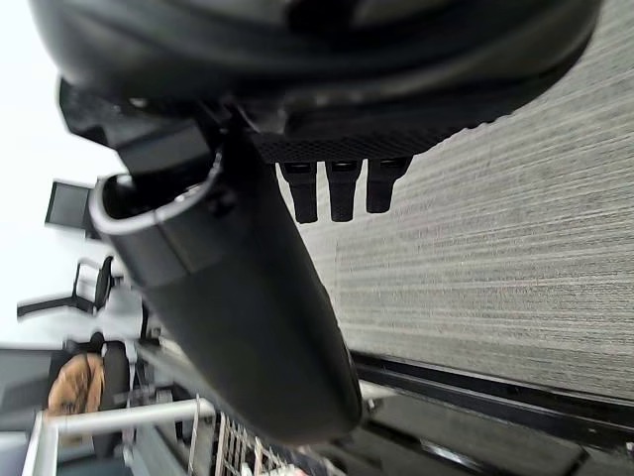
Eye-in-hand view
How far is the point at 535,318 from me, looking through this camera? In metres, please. Approximately 0.540 metres.
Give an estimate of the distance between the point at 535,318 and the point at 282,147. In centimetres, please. 63.4 centimetres
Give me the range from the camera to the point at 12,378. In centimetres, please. It's 139.7 centimetres away.
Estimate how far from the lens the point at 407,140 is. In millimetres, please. Estimated at 72 millimetres.
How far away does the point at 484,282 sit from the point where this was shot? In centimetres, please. Roughly 61.5 centimetres from the viewpoint.
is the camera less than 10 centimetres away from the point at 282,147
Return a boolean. true
